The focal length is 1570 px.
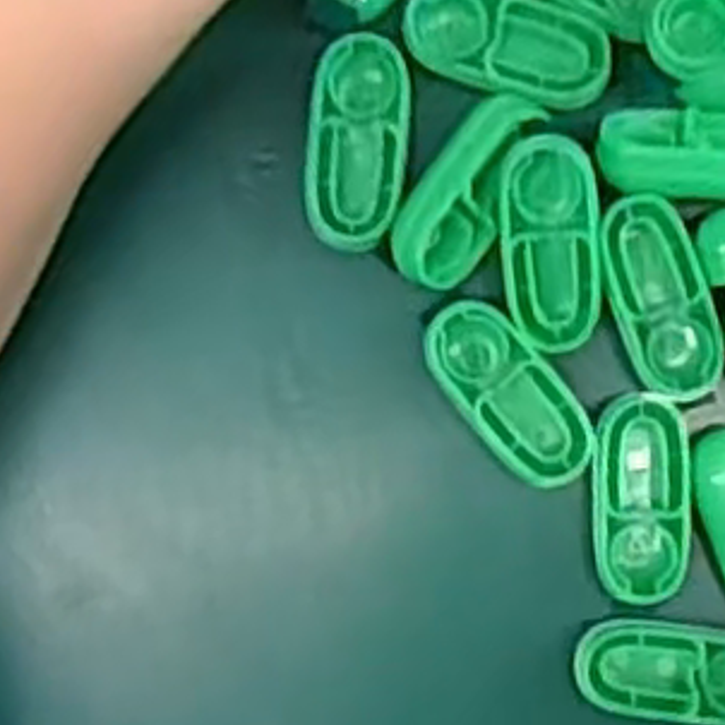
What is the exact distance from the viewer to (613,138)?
25.3cm

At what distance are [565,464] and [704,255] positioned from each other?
0.135ft

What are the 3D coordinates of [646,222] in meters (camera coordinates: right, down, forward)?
(0.047, -0.023, 0.255)

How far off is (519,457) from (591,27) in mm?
71

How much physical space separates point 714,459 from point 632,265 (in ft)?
0.114

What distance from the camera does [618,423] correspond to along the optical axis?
254 mm

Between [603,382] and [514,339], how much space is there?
1.8cm

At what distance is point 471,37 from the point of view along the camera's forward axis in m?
0.257

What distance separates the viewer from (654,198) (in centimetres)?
25.4

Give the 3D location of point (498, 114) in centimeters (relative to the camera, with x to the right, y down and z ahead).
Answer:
(2.2, -4.0, 25.2)

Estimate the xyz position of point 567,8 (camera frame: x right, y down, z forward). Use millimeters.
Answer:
(34, -57, 256)

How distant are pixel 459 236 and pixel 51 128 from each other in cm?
8.1

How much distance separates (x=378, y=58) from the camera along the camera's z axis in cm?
25.7

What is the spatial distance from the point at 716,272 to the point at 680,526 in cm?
4.2

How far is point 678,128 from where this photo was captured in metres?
0.257

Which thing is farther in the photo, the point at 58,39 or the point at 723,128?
the point at 723,128

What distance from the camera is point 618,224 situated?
25.5cm

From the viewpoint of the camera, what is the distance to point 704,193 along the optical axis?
25.2 cm

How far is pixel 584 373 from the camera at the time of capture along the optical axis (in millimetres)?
260
